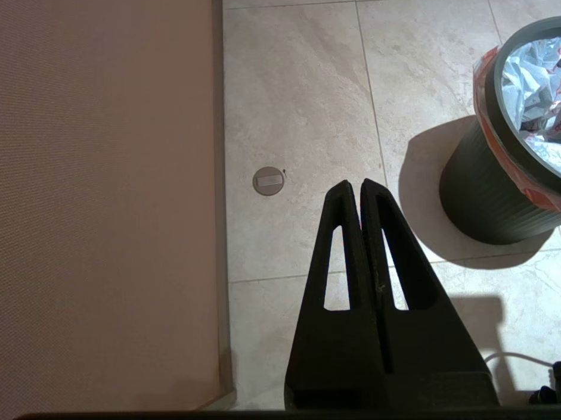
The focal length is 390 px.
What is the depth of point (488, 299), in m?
0.660
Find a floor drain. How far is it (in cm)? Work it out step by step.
Location: (270, 177)
Edges: (253, 181), (284, 181)
Size in pixels = 284 - 253 = 31 px
Physical size: about 5.8 cm
Depth = focal length * physical size / size in pixels = 390 * 5.8 / 31 = 73.0 cm
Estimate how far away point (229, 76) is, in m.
0.817
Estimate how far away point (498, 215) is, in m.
0.568
